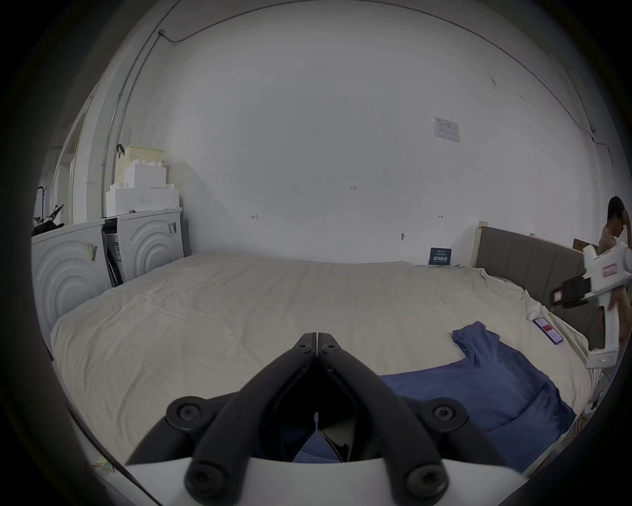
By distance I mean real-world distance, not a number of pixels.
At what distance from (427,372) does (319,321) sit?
1.057ft

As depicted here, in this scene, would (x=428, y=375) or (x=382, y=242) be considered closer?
(x=428, y=375)

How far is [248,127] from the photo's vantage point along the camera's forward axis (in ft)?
3.462

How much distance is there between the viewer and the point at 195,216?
125.8 centimetres

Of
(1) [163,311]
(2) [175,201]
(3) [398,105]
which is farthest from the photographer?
(2) [175,201]

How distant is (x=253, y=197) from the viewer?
1172mm

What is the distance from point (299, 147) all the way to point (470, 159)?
120.8 cm

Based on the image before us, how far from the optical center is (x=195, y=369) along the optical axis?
0.294 m

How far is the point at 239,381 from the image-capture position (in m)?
0.291

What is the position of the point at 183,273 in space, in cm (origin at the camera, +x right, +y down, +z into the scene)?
(-66.6, 10.1, 77.8)

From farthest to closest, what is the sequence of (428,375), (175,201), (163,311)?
1. (175,201)
2. (163,311)
3. (428,375)

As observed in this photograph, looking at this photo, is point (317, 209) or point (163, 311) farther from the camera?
point (317, 209)

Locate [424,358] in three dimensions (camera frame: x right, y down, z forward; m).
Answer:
(0.257, 0.251, 0.352)

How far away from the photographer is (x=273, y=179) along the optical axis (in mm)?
1129

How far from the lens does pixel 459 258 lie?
109.2cm

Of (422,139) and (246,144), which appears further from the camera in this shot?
(246,144)

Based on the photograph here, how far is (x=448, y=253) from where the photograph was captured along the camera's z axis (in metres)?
1.097

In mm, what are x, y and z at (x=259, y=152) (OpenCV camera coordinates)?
(-382, -679, 1094)

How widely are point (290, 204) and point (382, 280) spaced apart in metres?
0.721

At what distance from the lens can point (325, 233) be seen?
1.172 metres

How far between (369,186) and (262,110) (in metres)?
0.911

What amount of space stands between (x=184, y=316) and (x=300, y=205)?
901 mm

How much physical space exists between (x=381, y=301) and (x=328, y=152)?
0.916m
